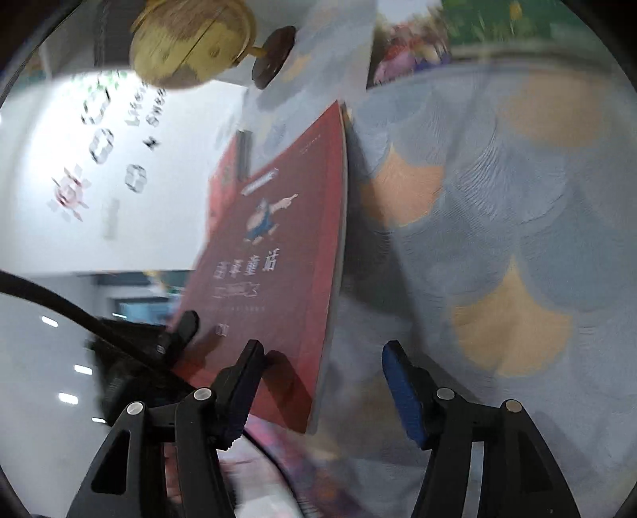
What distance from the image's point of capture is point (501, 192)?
7.2 cm

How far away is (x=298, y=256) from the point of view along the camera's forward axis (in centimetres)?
13.1

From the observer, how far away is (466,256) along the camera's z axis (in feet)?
0.286

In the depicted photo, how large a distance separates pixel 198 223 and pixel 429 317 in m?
1.611

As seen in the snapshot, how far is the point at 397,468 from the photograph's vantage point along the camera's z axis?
0.108 m

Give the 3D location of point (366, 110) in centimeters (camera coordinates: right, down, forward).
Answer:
(2.8, -10.7, 12.4)

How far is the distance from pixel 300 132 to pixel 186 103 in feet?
5.911

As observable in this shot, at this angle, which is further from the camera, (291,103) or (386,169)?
(291,103)

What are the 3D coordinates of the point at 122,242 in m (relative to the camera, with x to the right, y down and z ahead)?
(-1.222, -0.245, 1.128)

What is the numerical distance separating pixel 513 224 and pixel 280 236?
126 millimetres

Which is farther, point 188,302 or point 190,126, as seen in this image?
point 190,126

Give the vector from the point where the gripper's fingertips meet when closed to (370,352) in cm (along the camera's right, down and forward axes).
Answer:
(2.6, 0.3, 0.2)

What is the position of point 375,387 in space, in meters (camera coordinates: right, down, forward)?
(0.030, 0.059, 0.127)

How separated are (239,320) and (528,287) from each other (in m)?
0.147

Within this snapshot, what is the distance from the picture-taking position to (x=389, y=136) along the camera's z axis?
0.373 ft

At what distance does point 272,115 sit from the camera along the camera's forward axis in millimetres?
235

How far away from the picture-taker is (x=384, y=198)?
0.121 m

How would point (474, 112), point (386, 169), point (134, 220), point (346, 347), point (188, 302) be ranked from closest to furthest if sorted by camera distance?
point (474, 112), point (386, 169), point (346, 347), point (188, 302), point (134, 220)

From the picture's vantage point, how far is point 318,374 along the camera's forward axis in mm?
95

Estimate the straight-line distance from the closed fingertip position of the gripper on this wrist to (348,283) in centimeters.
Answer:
4.2

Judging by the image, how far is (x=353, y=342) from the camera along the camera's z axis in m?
0.142

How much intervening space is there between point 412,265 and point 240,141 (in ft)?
1.076

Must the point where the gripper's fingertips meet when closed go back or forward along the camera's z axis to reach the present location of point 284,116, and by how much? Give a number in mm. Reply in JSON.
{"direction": "forward", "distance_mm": 82}

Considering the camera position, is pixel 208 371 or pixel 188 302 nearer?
pixel 208 371

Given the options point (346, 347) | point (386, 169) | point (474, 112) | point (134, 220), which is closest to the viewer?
point (474, 112)

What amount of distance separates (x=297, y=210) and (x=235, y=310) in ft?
0.243

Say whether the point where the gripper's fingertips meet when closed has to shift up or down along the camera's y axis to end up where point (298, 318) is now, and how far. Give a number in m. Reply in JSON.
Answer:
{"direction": "up", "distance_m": 0.020}
